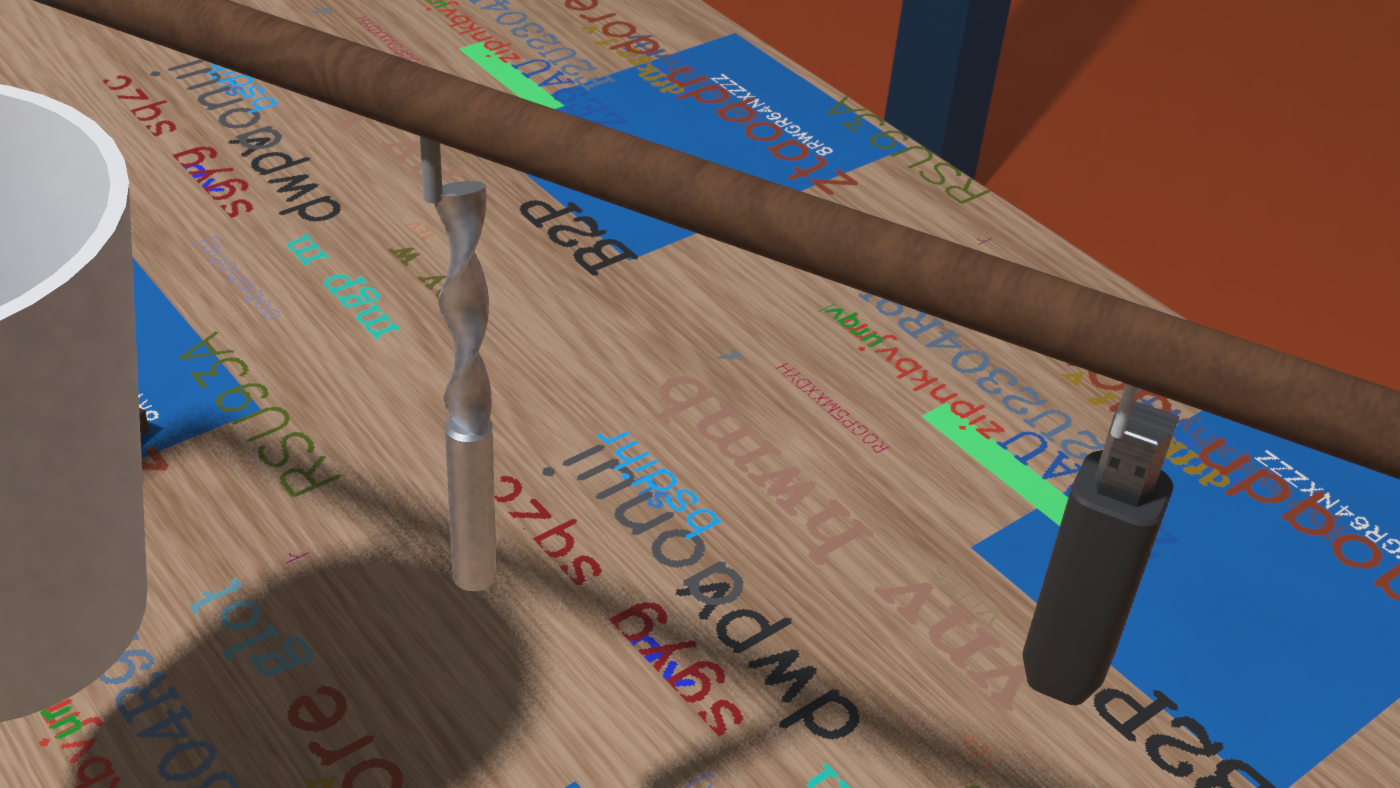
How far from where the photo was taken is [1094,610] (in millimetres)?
235

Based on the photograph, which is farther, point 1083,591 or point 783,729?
point 783,729

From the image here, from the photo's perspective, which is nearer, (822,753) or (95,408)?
(95,408)

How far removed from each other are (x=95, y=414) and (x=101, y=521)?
0.03 metres

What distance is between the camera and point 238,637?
1.409 ft

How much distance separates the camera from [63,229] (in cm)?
30.6

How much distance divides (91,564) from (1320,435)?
21.5 cm

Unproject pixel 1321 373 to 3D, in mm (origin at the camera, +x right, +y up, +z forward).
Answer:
(76, 3, 200)

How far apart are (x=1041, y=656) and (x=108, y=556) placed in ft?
0.57

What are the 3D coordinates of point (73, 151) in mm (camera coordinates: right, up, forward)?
(-113, 44, 293)

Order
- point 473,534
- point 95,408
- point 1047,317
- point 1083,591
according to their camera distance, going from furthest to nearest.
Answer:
point 473,534 > point 95,408 > point 1083,591 > point 1047,317

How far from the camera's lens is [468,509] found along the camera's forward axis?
0.29 metres

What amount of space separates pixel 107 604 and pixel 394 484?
16.7 cm

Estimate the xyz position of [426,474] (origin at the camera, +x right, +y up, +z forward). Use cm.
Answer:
(-8.1, -2.4, 48.0)

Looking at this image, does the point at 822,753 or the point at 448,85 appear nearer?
the point at 448,85

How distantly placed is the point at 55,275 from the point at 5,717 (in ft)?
0.34

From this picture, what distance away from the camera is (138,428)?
1.009 ft

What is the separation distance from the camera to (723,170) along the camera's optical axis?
22.5 centimetres

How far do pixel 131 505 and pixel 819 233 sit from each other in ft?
0.52

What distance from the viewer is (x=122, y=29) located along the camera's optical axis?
0.851 ft

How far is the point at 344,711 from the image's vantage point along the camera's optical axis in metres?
0.41

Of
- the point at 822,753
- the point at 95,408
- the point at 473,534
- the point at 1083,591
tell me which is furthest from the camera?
the point at 822,753

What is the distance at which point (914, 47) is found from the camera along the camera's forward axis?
1.79m
